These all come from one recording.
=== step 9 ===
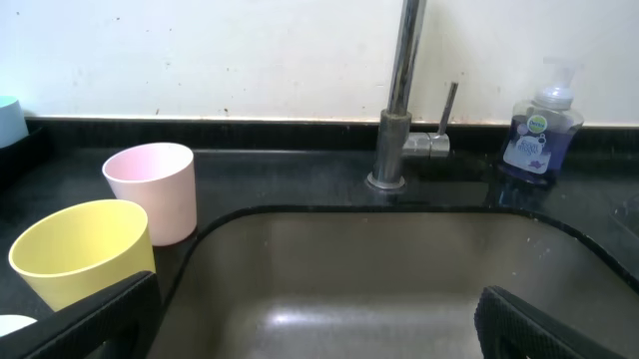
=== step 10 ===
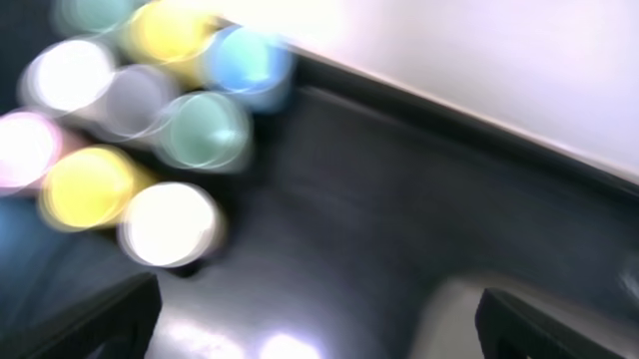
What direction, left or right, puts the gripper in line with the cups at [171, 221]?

left

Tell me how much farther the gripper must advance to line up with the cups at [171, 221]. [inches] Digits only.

7.3

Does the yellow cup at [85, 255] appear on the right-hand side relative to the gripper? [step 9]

No

